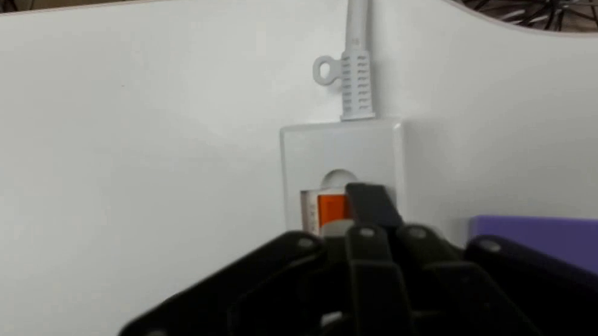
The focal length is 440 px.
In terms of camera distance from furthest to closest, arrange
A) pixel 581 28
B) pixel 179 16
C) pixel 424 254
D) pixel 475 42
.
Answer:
pixel 581 28, pixel 179 16, pixel 475 42, pixel 424 254

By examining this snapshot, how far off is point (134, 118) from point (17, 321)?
156mm

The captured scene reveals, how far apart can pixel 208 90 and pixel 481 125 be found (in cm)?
13.0

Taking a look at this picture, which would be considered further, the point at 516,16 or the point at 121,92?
the point at 516,16

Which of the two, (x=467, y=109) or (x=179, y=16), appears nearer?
(x=467, y=109)

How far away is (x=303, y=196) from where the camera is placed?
191 millimetres

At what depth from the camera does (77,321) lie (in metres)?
0.263

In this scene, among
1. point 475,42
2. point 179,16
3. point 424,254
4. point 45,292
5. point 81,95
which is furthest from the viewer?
point 45,292

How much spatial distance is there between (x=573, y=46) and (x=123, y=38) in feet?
0.695

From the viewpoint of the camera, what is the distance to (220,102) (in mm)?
224

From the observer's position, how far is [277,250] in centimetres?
11.6

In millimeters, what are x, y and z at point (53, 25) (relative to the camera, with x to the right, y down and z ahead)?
(-136, -79, 243)

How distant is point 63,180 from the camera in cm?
25.4

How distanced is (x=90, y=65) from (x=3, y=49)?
6.0 cm

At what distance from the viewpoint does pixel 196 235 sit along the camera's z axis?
0.237 meters

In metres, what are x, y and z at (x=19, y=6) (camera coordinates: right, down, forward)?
(-0.710, -0.412, 1.110)

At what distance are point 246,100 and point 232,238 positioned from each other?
2.83 inches

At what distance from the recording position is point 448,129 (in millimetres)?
199

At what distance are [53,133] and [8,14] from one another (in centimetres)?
7.3

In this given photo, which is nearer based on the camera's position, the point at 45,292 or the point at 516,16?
the point at 45,292

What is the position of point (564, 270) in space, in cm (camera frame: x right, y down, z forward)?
(6.5, 2.5, 11.2)

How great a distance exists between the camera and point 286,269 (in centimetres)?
10.8

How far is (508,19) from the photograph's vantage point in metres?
0.824
